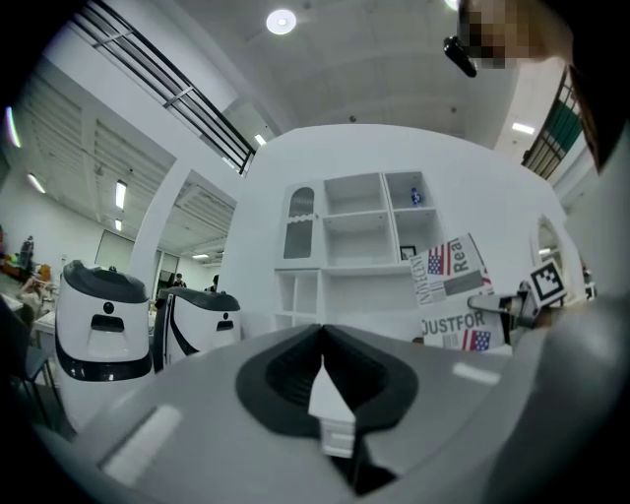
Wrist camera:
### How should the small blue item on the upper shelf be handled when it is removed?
It should be gripped gently and lifted clear of the shelf before being drawn outward.

### Tell me how far into the scene the spot at [380, 283] sits, measured from the camera. Give it in meters. Number only.
0.94

### Along the viewing direction, how far away is the spot at [276, 119] in meters? Number only.
2.83

### how far apart the spot at [310, 119] and the spot at [452, 294]
Give it in meters. Number only.
5.18

### Of the two, the spot at [452, 294] and the spot at [310, 119], which is closest to the camera?
spot at [452, 294]

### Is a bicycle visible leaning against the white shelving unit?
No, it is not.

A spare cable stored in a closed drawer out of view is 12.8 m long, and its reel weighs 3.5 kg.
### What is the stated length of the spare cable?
12.8 m

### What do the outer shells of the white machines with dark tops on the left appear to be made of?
The outer shells appear to be made of smooth, hard plastic.

